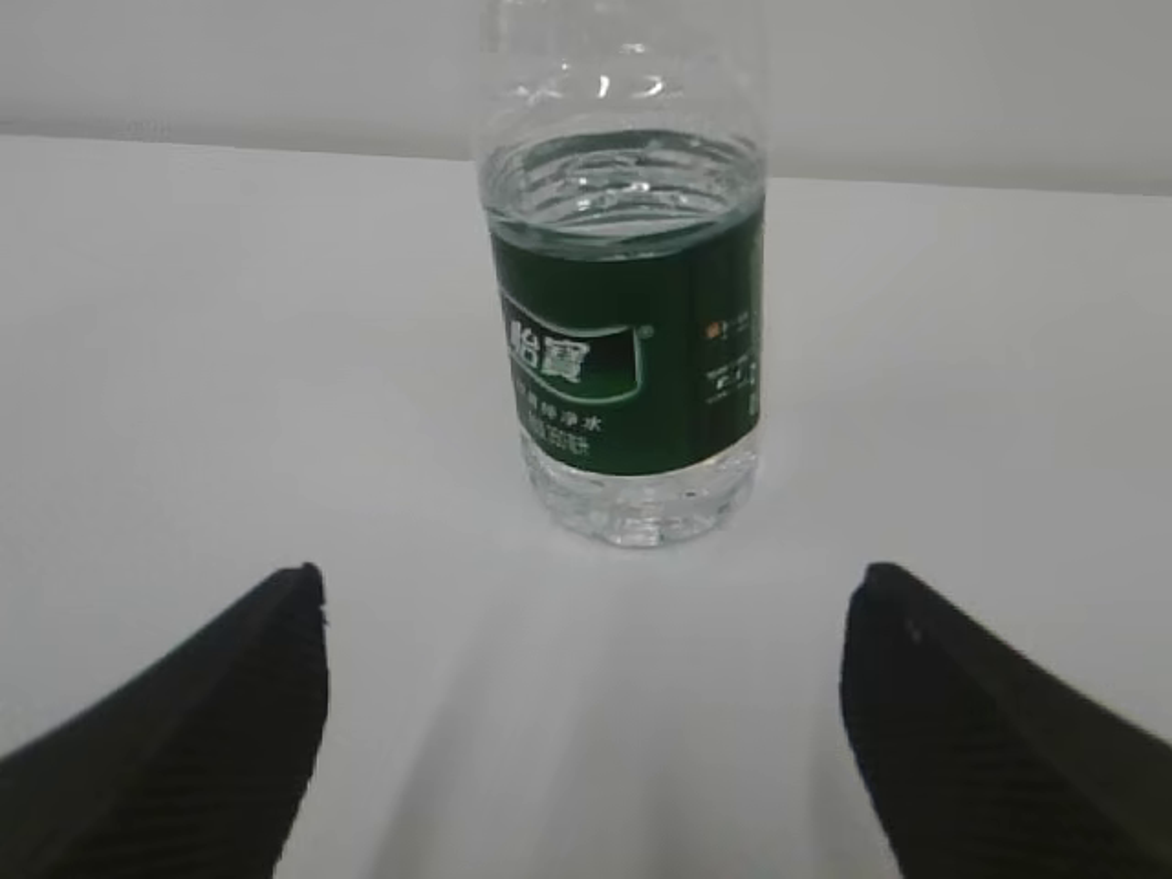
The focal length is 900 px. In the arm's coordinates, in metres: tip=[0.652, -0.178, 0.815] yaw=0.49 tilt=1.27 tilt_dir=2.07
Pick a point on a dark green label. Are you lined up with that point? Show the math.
Dark green label: at (636, 352)
Where the gripper would land if lowered vertically: (586, 820)
Error right in the picture ≈ 0.013 m
Error up in the picture ≈ 0.070 m
Picture right, in the arm's axes = (cos(yaw), sin(yaw)) = (cos(0.49), sin(0.49)) = (0.882, 0.471)
Picture up, in the arm's axes = (-sin(yaw), cos(yaw)) = (-0.471, 0.882)
Move = error right * picture right + error up * picture up = 0.013 * (0.882, 0.471) + 0.070 * (-0.471, 0.882) = (-0.022, 0.068) m
New position = tip + move = (0.652, -0.178) + (-0.022, 0.068) = (0.630, -0.110) m
Length of the move = sqrt((-0.022)^2 + 0.068^2) = 0.071 m
Lined up (within 0.02 m)? 0.071 >= 0.02, so no
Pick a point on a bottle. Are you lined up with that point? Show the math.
Bottle: at (619, 138)
Where the gripper would land if lowered vertically: (586, 820)
Error right in the picture ≈ 0.009 m
Error up in the picture ≈ 0.086 m
Picture right, in the arm's axes = (cos(yaw), sin(yaw)) = (cos(0.49), sin(0.49)) = (0.882, 0.471)
Picture up, in the arm's axes = (-sin(yaw), cos(yaw)) = (-0.471, 0.882)
Move = error right * picture right + error up * picture up = 0.009 * (0.882, 0.471) + 0.086 * (-0.471, 0.882) = (-0.033, 0.080) m
New position = tip + move = (0.652, -0.178) + (-0.033, 0.080) = (0.619, -0.098) m
Length of the move = sqrt((-0.033)^2 + 0.080^2) = 0.087 m
Lined up (within 0.02 m)? 0.087 >= 0.02, so no
